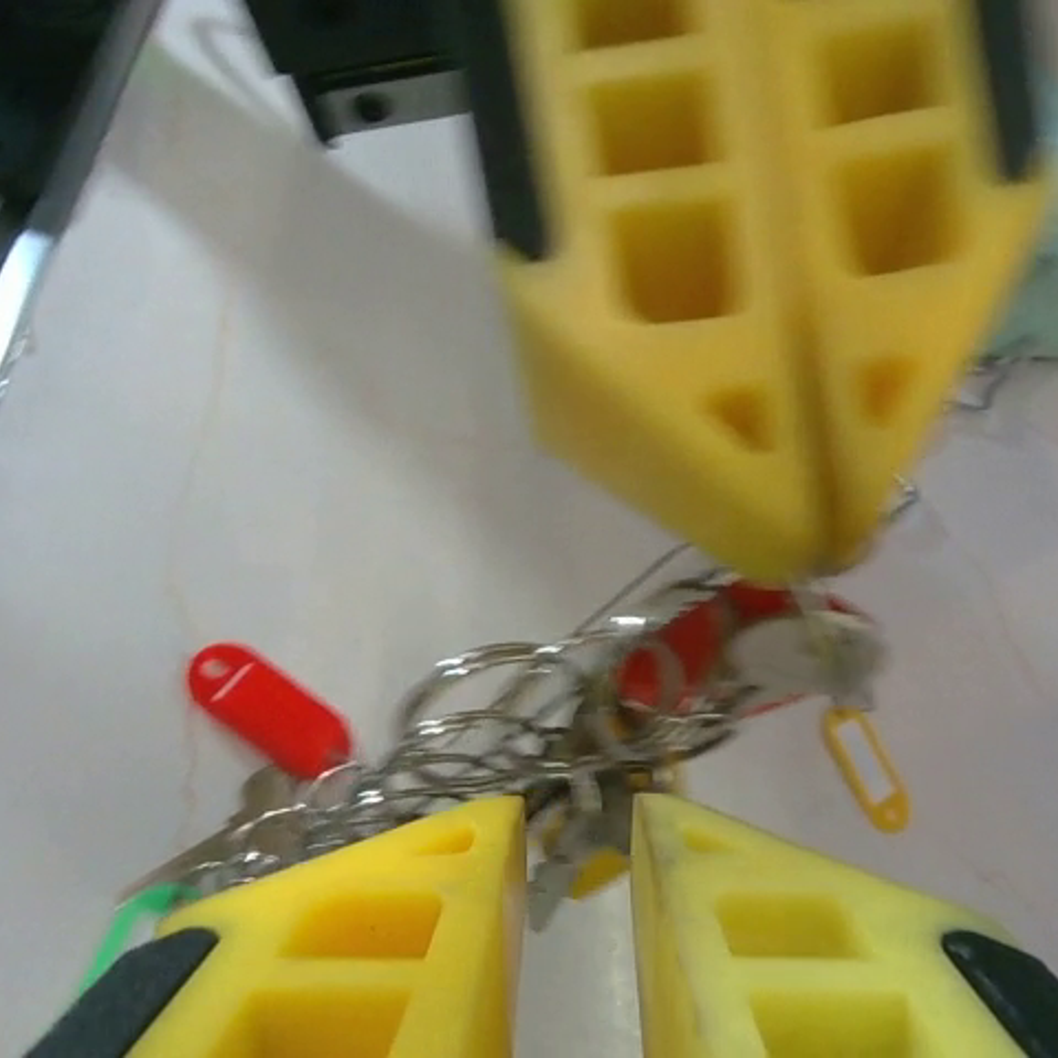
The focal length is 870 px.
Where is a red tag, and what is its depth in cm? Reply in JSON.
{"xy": [232, 682], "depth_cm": 22.6}
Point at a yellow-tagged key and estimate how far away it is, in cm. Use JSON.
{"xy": [873, 781], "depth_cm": 31.5}
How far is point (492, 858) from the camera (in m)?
0.075
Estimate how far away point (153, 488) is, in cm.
25.0
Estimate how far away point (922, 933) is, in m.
0.063
